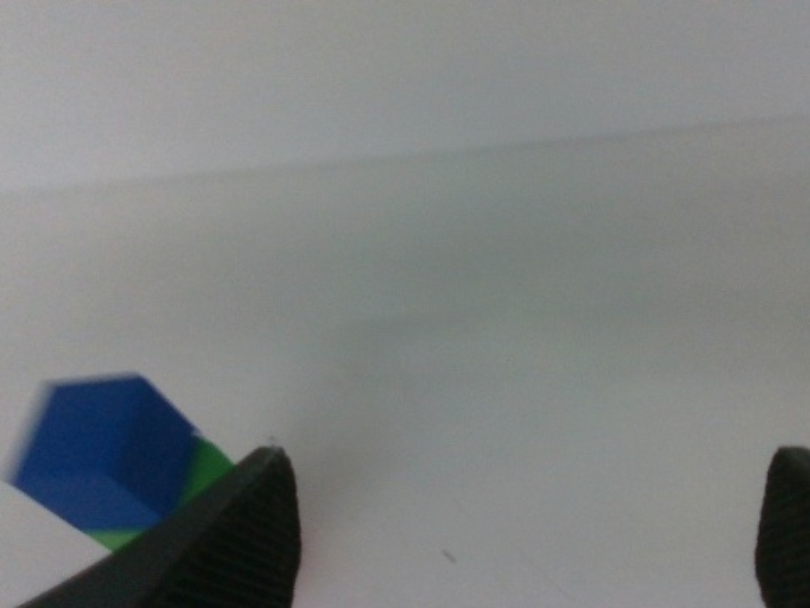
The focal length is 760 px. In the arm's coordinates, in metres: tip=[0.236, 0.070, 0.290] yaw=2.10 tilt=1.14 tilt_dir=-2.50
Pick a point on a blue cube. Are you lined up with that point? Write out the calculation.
Blue cube: pixel (103, 466)
Where the gripper would land if it went straight down: below the picture
Offset right in the picture ≈ -0.201 m
Offset up in the picture ≈ 0.113 m
Picture right, in the arm's axes = (cos(yaw), sin(yaw)) = (cos(2.10), sin(2.10)) = (-0.505, 0.863)
Picture up, in the arm's axes = (-sin(yaw), cos(yaw)) = (-0.863, -0.505)
Move = offset right × picture right + offset up × picture up = -0.201 × (-0.505, 0.863) + 0.113 × (-0.863, -0.505) = (0.004, -0.231) m
Target = tip + move = (0.236, 0.070) + (0.004, -0.231) = (0.240, -0.161) m
Distance to move = √(0.004² + (-0.231)²) = 0.231 m
Lined up (within 0.02 m)? 0.231 ≥ 0.02, so no
